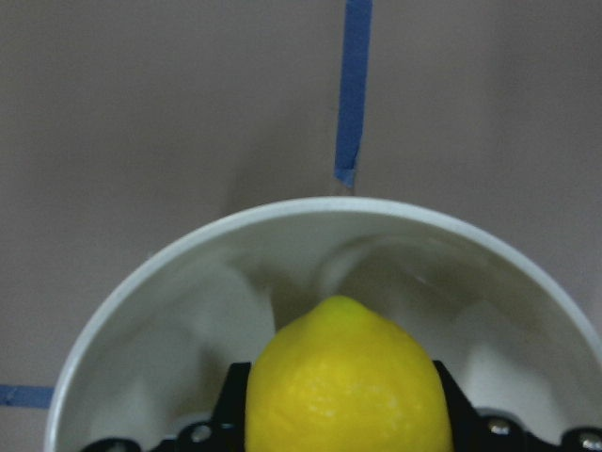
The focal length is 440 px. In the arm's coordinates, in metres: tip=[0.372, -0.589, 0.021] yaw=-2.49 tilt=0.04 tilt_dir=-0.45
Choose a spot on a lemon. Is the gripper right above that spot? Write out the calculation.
Lemon: at (341, 381)
Spot straight below the gripper: (332, 360)
Error right in the image ~ -0.001 m
Error up in the image ~ 0.022 m (as if seen from straight overhead; perspective puts the point's pixel below the landing spot)
Image right, in the arm's axes = (cos(yaw), sin(yaw)) = (cos(-2.49), sin(-2.49)) = (-0.795, -0.606)
Image up, in the arm's axes = (-sin(yaw), cos(yaw)) = (0.606, -0.795)
Move = error right * image right + error up * image up = -0.001 * (-0.795, -0.606) + 0.022 * (0.606, -0.795) = (0.014, -0.017) m
Target = tip + move = (0.372, -0.589) + (0.014, -0.017) = (0.386, -0.606) m
Distance to move = sqrt(0.014**2 + (-0.017)**2) = 0.022 m
Lined up (within 0.02 m)? 0.022 >= 0.02, so no
